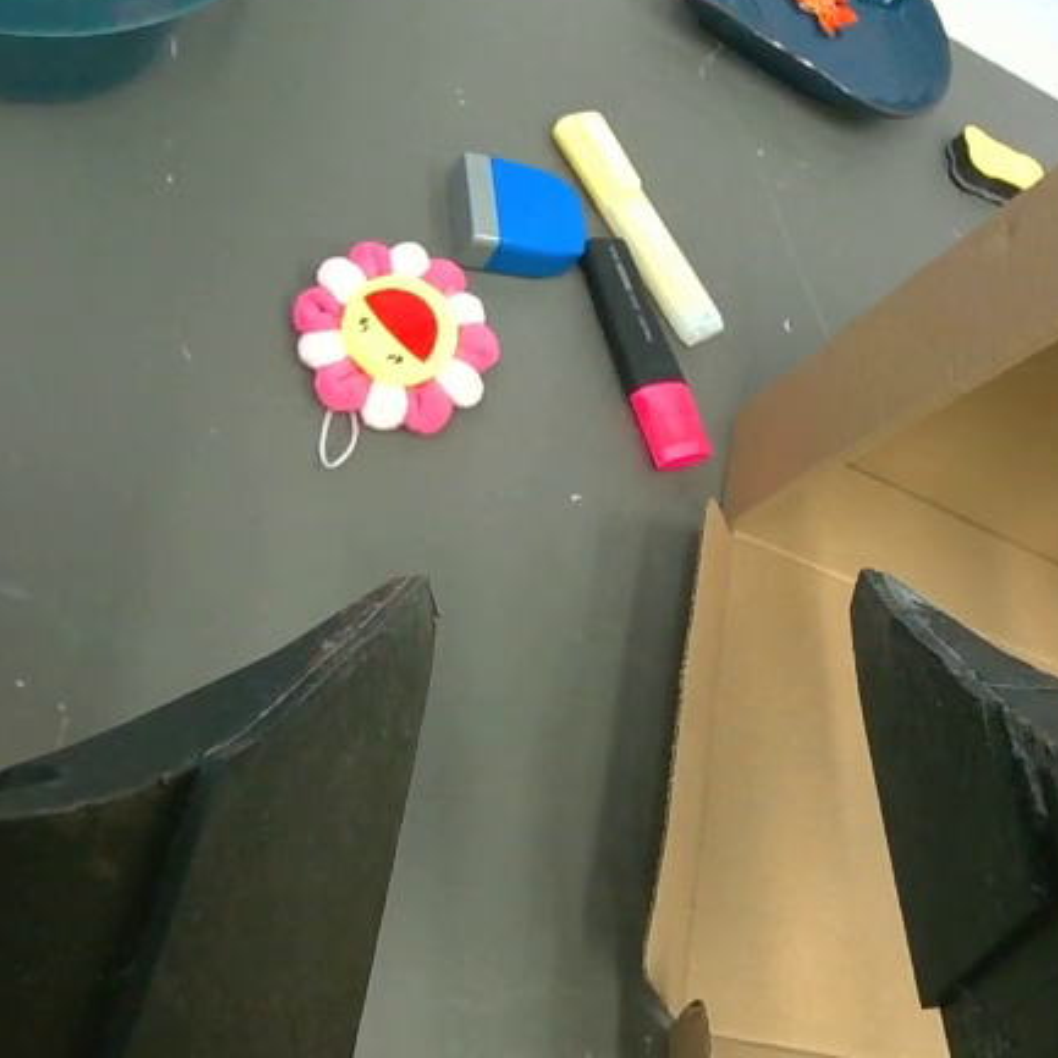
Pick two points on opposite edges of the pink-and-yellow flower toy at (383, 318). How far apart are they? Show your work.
Physical size ≈ 7.1 cm
Edges: (360, 246), (421, 434)
Size in pixels = √((421 - 360)² + (434 - 246)²) = 198 px
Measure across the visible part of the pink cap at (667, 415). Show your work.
Physical size ≈ 3.4 cm
Edges: (656, 385), (686, 465)
Size in pixels = √((686 - 656)² + (465 - 385)²) = 85 px
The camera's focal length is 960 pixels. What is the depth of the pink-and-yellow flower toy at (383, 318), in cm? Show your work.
Distance from the camera = focal length · physical size / size in pixels = 960 · 7.1 / 198 = 34.4 cm
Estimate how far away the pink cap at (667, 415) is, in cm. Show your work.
Distance from the camera = focal length · physical size / size in pixels = 960 · 3.4 / 85 = 38.4 cm
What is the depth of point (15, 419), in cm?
27.7
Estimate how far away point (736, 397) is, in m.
0.428
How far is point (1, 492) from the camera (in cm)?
26.8
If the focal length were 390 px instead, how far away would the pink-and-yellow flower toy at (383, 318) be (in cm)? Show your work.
Distance from the camera = focal length · physical size / size in pixels = 390 · 7.1 / 198 = 14.0 cm
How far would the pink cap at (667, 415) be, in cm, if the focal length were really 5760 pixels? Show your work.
Distance from the camera = focal length · physical size / size in pixels = 5760 · 3.4 / 85 = 230.4 cm
